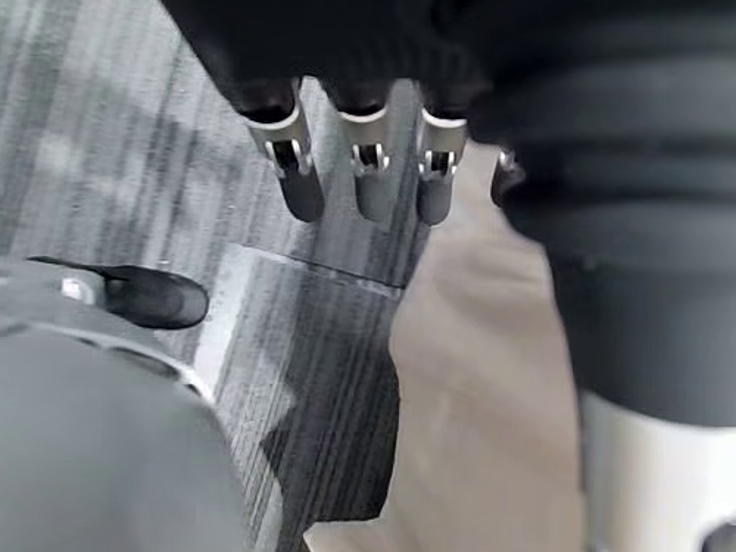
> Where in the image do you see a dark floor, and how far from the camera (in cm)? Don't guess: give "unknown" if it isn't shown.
column 47, row 106, 48.5 cm
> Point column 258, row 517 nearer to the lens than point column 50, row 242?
No
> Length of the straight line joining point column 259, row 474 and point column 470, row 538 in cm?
36.5
